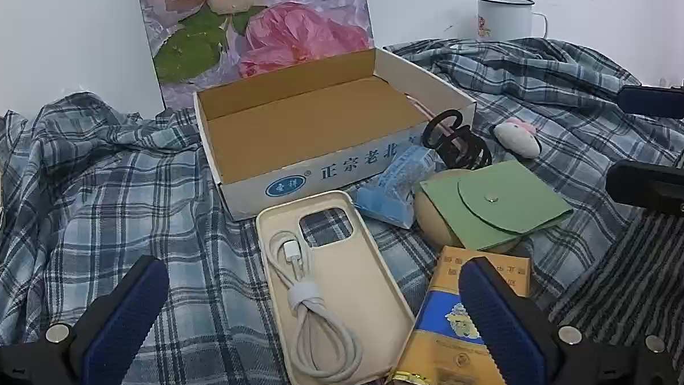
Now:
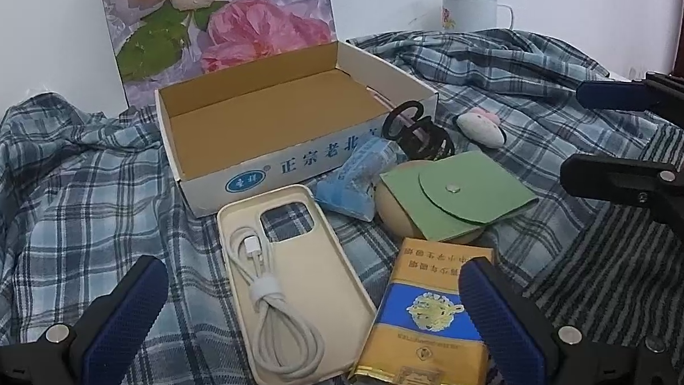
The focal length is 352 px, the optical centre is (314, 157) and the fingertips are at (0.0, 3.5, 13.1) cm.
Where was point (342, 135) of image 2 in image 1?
[382, 142]
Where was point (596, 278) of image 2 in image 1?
[626, 290]
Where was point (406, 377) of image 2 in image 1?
[443, 383]
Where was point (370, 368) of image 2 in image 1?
[408, 374]
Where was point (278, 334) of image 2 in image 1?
[316, 339]
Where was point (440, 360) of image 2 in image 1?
[476, 367]
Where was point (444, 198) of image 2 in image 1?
[482, 207]
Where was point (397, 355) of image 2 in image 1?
[435, 361]
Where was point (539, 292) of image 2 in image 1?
[572, 302]
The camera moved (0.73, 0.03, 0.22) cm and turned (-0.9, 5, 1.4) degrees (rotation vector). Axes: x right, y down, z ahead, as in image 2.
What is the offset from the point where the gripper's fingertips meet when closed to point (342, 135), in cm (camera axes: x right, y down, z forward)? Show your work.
Match in image 1: (382, 142)
Lens distortion: small
With the camera's turn undone = (382, 142) rotated by (0.9, -5, -1.4) degrees = (350, 135)
Disparity in x = 350 - 342 = 8 px, too small to triangulate
Estimated depth: about 27.3 cm
Right of the camera = (x - centre x) * depth / focal length = (342 - 314) * 27.3 / 352 = 2.2 cm
Down from the camera = (y - centre y) * depth / focal length = (135 - 157) * 27.3 / 352 = -1.7 cm
From the fingertips = (right, down, depth) - fingertips = (2.2, -1.7, 27.3) - (0.0, 3.5, 13.1) = (2.2, -5.2, 14.2) cm
Between the fingers? no
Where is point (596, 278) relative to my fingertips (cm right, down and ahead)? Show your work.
Match in image 1: (626, 290)
Lens distortion: too large to triangulate
Estimated depth: about 15.3 cm
Right of the camera: about 17.1 cm
Down from the camera: about 7.3 cm
From the fingertips = (right, down, depth) - fingertips = (17.1, 7.3, 15.3) - (0.0, 3.5, 13.1) = (17.1, 3.8, 2.2) cm
Between the fingers? no
